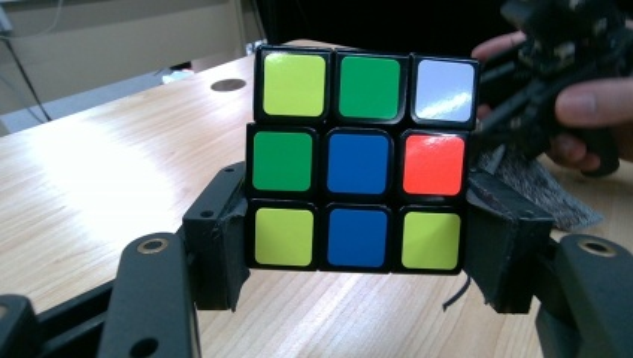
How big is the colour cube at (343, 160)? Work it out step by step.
Actual span ≈ 5.7 cm
Edge pixels: (246, 155), (466, 168)
Apparent span = √((466 - 246)² + (168 - 155)²) = 220 px
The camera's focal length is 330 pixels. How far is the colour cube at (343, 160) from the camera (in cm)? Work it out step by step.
Depth = focal length × actual span / apparent span = 330 × 5.7 / 220 = 8.6 cm
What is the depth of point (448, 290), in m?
0.18
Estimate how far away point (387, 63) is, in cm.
8.1
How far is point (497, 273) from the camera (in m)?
0.07
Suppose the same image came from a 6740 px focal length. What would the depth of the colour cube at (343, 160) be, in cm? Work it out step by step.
Depth = focal length × actual span / apparent span = 6740 × 5.7 / 220 = 174.6 cm
